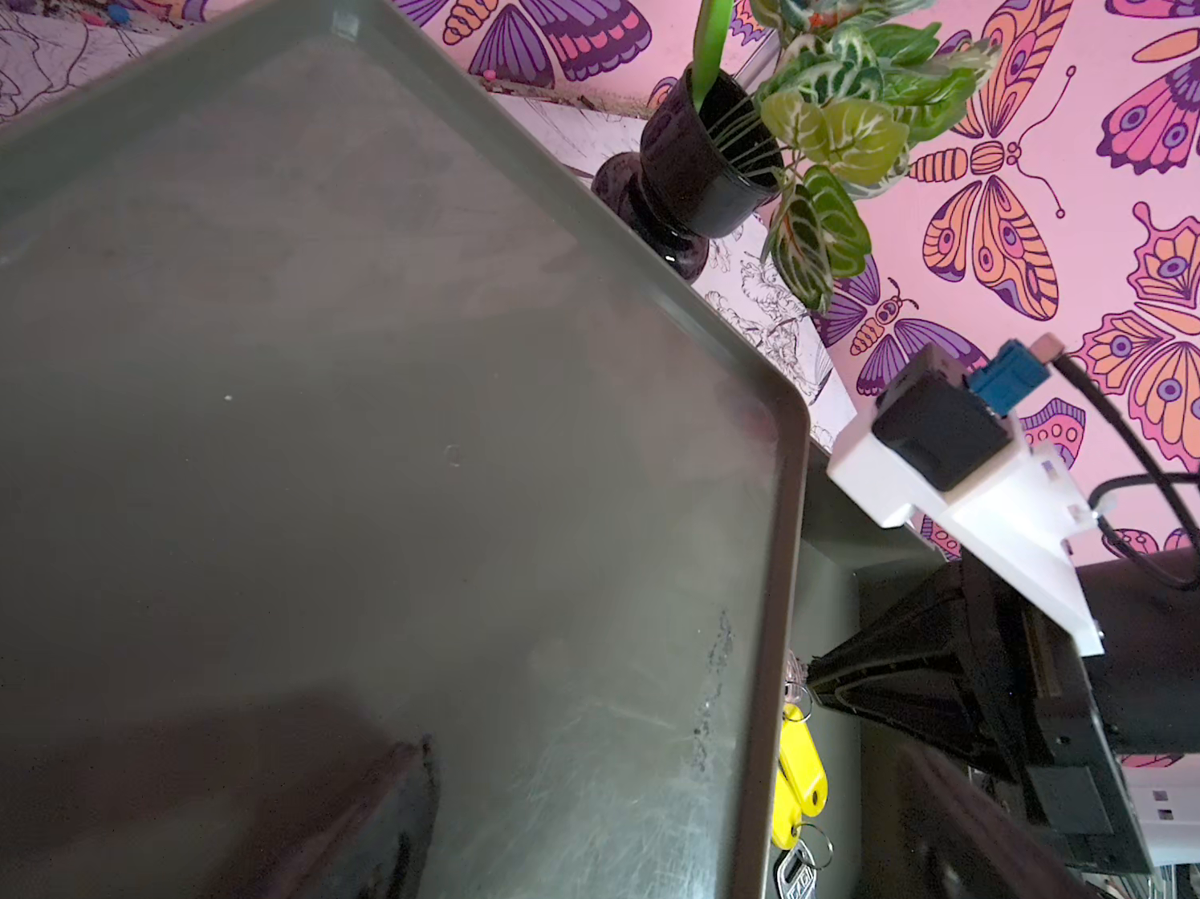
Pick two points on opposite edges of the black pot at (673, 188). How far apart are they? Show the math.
Physical span ≈ 8.6 cm
Edge pixels: (648, 121), (748, 217)
Apparent span = √((748 - 648)² + (217 - 121)²) = 139 px
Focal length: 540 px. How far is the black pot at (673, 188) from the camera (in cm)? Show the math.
Distance from the camera = focal length · physical span / apparent span = 540 · 8.6 / 139 = 33.4 cm
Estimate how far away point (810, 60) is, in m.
0.267
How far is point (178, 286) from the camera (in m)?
0.103
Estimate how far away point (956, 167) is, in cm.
62.1
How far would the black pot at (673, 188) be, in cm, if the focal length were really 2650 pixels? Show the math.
Distance from the camera = focal length · physical span / apparent span = 2650 · 8.6 / 139 = 164.0 cm
